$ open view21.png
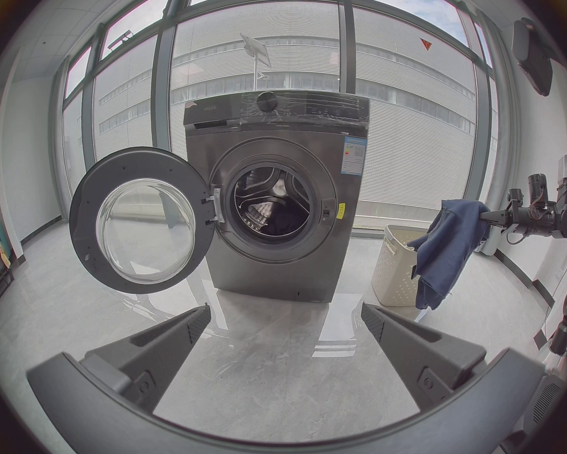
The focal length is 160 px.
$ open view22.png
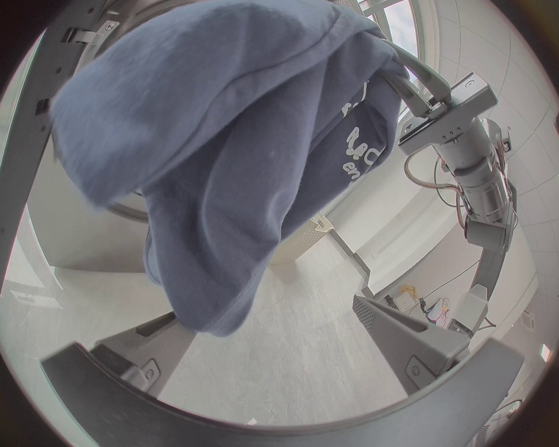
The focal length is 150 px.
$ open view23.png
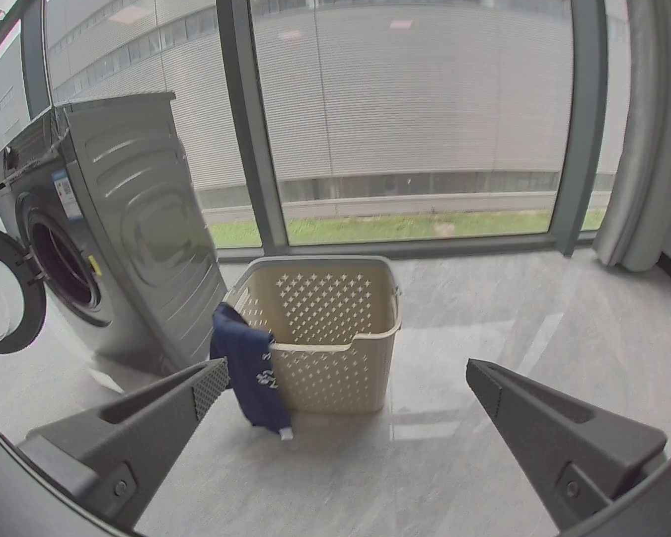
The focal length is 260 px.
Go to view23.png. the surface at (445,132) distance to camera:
935 mm.
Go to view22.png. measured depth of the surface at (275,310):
608 mm.
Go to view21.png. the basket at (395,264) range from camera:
612 mm.
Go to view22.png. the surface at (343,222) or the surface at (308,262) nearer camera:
The surface at (308,262).
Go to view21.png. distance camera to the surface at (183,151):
1201 mm.
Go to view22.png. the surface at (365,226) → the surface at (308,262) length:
1574 mm.
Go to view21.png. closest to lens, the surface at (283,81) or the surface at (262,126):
The surface at (262,126).
